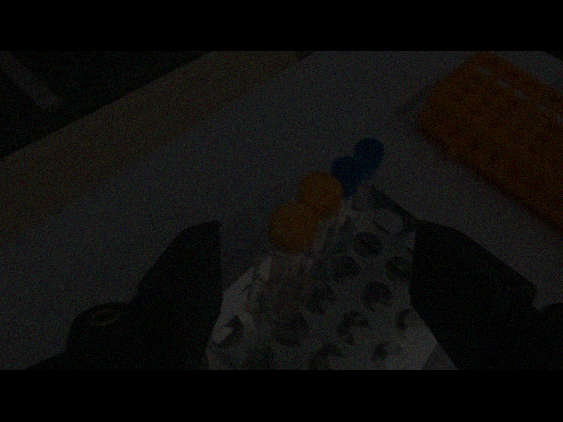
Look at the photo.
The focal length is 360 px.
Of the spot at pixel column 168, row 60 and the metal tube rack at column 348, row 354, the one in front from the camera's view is the metal tube rack at column 348, row 354.
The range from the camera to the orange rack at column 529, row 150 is 32cm.
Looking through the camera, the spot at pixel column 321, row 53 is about 43cm away.
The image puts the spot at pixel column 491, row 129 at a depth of 32cm.
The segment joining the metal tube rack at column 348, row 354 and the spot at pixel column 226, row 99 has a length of 31cm.
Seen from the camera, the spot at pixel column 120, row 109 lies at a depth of 37cm.
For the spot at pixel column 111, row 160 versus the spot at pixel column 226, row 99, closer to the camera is the spot at pixel column 111, row 160.
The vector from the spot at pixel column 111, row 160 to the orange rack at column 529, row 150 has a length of 39cm.
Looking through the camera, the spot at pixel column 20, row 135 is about 113cm away.
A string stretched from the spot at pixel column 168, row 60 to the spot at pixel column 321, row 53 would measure 115cm.
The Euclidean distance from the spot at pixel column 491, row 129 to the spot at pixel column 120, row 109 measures 36cm.
